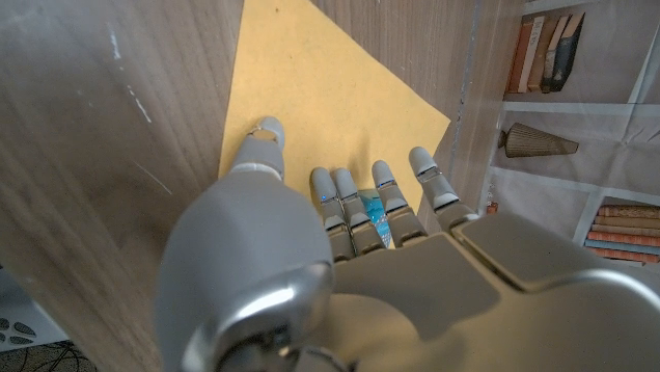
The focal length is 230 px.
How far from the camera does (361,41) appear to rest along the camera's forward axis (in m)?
0.206

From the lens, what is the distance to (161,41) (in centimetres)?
11.4

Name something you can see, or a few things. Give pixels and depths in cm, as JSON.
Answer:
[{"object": "felt sheet", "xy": [309, 103], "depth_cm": 18.3}]

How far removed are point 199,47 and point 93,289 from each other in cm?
13.2

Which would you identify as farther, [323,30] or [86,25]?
[323,30]

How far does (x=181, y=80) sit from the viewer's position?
12.3 centimetres

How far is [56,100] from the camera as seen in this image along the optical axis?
9.5 centimetres

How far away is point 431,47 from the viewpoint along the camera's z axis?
286 millimetres

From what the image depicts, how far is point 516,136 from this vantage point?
0.557 meters

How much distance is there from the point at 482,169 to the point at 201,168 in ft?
2.131

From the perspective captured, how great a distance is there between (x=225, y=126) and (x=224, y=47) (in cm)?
4.1

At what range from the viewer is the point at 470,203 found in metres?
0.611

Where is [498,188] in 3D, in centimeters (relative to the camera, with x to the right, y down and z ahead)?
(44.8, 0.7, 62.6)

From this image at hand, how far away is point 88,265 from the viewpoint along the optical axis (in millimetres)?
115

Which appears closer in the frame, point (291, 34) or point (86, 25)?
point (86, 25)

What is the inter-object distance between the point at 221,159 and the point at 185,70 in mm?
48

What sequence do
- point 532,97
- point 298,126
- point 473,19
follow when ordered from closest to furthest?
point 298,126 → point 473,19 → point 532,97

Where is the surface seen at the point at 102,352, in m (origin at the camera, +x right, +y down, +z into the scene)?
(-0.131, 0.088, 0.128)
